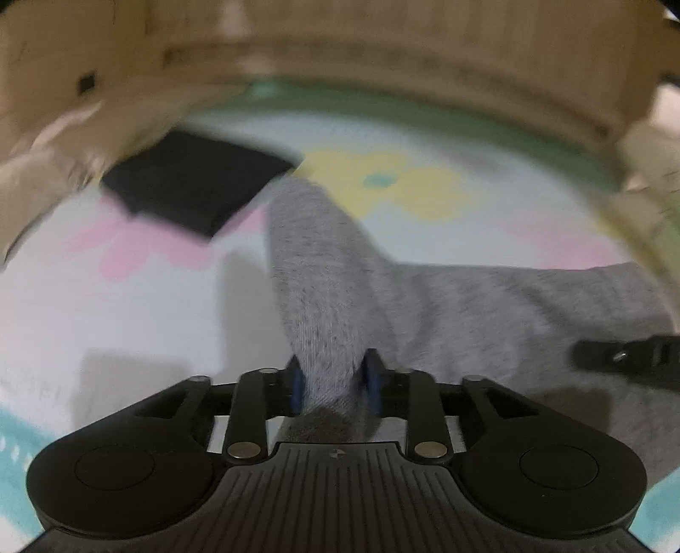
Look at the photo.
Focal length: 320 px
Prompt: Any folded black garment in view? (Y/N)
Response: Y.

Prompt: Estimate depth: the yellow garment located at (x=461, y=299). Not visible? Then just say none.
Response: none

